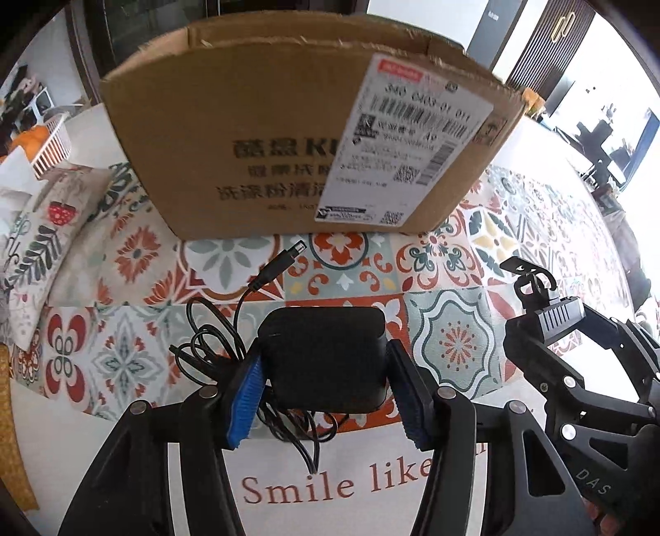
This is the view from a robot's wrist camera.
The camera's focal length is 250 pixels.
| camera-to-point (506,228) distance | 254 mm |
| point (132,133) distance from lens | 86 mm |
| farther from camera (point (495,259) vs point (348,196)) | point (495,259) |
